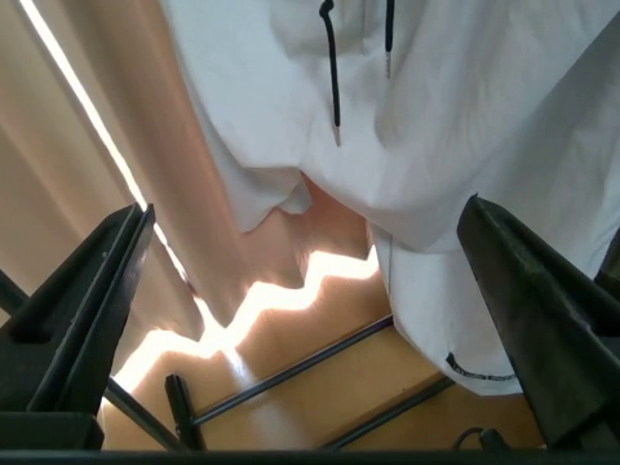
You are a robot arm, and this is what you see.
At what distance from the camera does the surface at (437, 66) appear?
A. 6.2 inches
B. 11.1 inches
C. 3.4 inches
B. 11.1 inches
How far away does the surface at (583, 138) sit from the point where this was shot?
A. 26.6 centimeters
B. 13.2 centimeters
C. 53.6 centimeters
A. 26.6 centimeters
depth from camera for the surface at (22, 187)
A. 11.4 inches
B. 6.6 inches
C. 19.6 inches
C. 19.6 inches
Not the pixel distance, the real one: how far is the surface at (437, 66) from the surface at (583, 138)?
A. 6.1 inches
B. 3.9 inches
B. 3.9 inches
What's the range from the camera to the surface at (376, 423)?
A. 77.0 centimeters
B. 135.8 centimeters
A. 77.0 centimeters
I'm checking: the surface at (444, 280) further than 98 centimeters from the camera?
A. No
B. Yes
A. No
